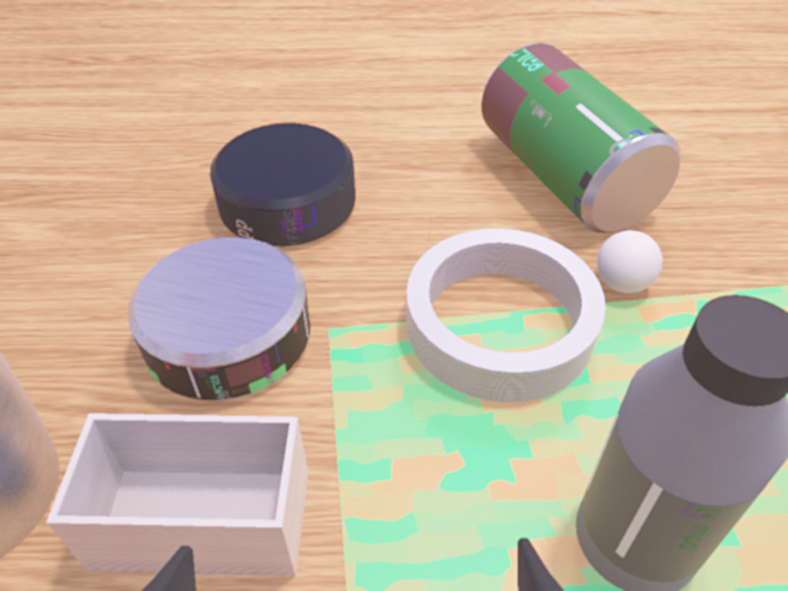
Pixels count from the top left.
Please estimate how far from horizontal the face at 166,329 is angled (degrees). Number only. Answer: 0
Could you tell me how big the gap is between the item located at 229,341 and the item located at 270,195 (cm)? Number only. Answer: 2.5
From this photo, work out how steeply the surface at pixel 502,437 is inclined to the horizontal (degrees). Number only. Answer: 0
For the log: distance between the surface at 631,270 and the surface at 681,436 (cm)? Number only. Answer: 16.5
